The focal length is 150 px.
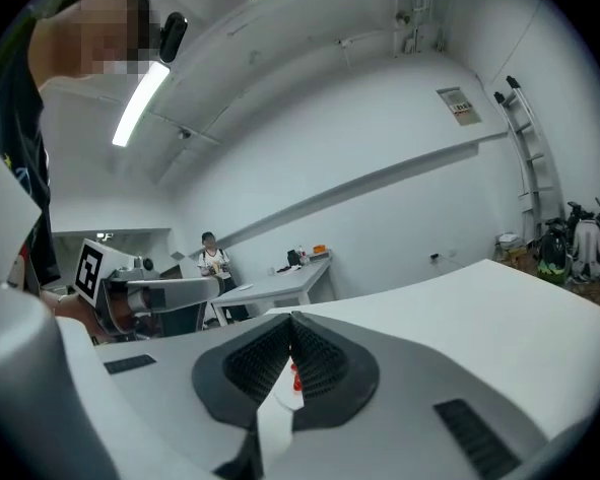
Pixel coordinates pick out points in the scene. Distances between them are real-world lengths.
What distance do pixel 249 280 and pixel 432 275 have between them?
2462 millimetres

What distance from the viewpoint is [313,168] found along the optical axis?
66.08 inches

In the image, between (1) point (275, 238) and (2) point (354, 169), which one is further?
(1) point (275, 238)

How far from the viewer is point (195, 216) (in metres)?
2.471

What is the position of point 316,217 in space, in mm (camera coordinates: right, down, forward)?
(198, -269, 1838)

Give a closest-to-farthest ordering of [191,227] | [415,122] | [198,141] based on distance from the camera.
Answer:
[415,122], [198,141], [191,227]

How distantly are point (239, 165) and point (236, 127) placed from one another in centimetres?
71.6

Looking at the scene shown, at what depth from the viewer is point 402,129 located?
1.281 m

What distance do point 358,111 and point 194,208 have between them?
301.0 centimetres

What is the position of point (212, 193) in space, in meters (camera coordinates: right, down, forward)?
(-1.445, -0.776, 2.261)

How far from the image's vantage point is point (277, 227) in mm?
2034

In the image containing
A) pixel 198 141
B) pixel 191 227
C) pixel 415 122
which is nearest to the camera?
pixel 415 122

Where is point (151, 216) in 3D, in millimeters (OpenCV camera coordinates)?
(-2817, -435, 2184)

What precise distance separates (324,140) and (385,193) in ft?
3.019

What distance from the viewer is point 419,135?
122.4cm

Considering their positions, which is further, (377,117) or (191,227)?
(191,227)

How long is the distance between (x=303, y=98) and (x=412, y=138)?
1453mm

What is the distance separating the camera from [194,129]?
1772mm

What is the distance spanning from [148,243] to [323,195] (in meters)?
4.693

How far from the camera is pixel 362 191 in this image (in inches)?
64.07

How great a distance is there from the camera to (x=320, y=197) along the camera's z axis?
180.0 centimetres

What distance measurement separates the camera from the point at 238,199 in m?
2.082
